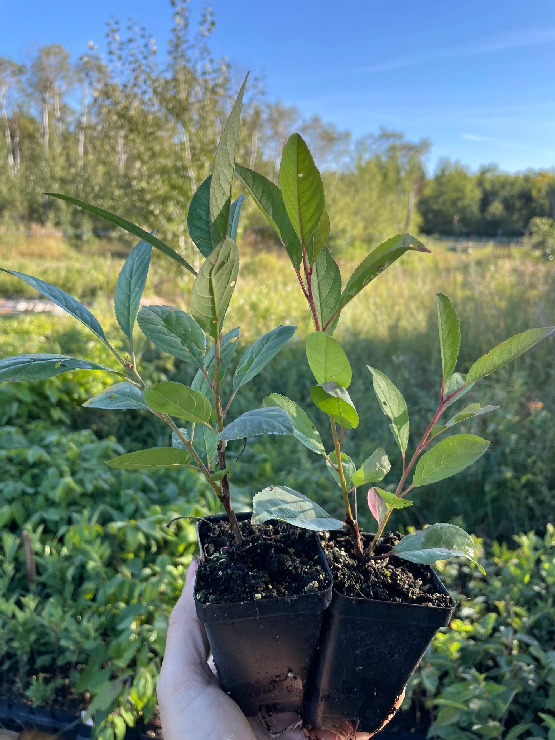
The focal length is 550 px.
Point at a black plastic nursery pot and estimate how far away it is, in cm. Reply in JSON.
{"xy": [265, 642], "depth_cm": 27.3}
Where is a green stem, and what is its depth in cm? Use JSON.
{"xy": [345, 495], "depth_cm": 27.3}
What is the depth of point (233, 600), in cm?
25.4
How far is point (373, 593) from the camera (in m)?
0.26
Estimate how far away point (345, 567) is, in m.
0.28
